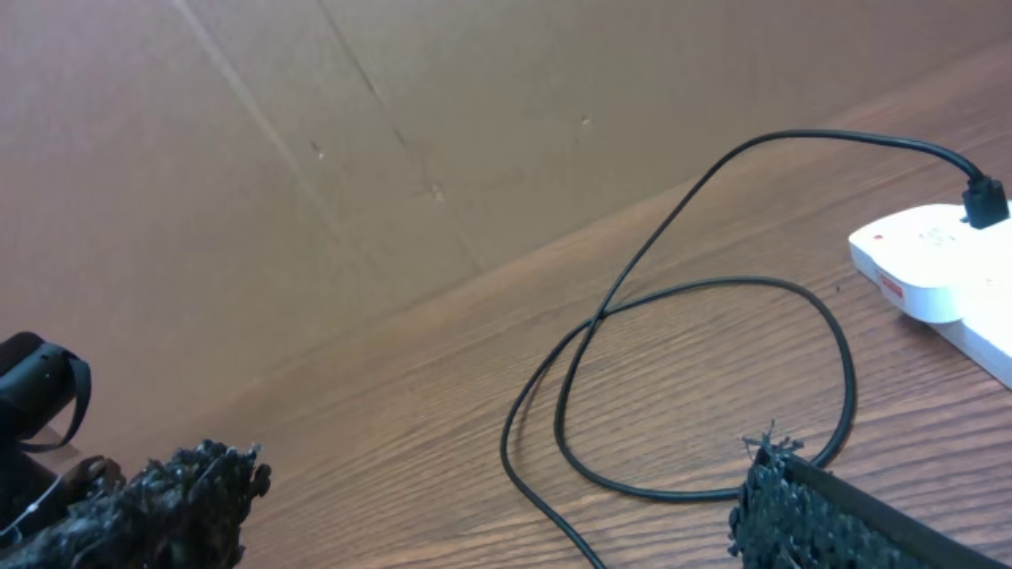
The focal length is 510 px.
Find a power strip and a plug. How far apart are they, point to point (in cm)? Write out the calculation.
Power strip: at (936, 263), depth ≈ 25.0 cm
Plug: at (985, 203), depth ≈ 23.6 cm
Gap across the image ≈ 3.0 cm
Depth gap = 25.0 - 23.6 = 1.4 cm
Distance = sqrt(gap across the image^2 + depth gap^2) = sqrt(3.0^2 + 1.4^2) = 3.3 cm
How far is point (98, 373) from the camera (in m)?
0.816
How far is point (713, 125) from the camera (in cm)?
56.2
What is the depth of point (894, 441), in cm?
24.4
